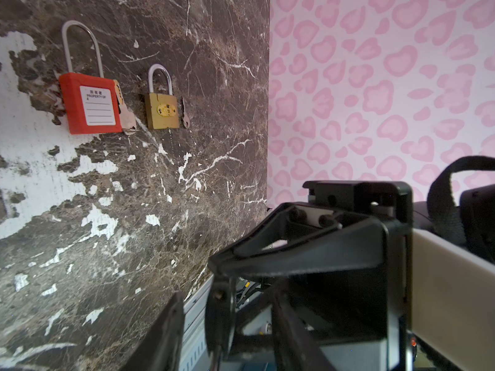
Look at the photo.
Query: If this photo were converted to a disparity image with closer points shown lighter, which would be lighter, the smaller key at column 185, row 115 or the red lock at column 88, row 106?
Result: The red lock.
Query: Which way would you flick the red lock at column 88, row 106, right or left from the camera's view, to widen its gap to the smaller key at column 185, row 115?
Result: Left.
Query: If the arm picks up objects in order from the right of the image to the left, which does it grab first, the smaller key at column 185, row 115 or the red lock at column 88, row 106?
Result: The smaller key.
Query: In a horizontally flipped print of this photo, which half, right or left, should you tell a friend to check for the brass lock at column 162, row 110?
Result: Right.
